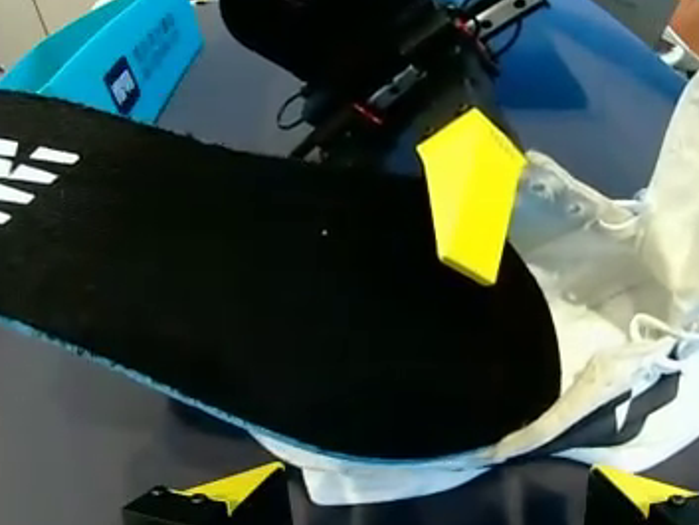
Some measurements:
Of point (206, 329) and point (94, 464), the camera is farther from point (94, 464).
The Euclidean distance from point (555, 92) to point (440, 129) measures 0.334 m.
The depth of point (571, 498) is 0.157 m.
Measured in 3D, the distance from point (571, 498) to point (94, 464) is 0.282 m.
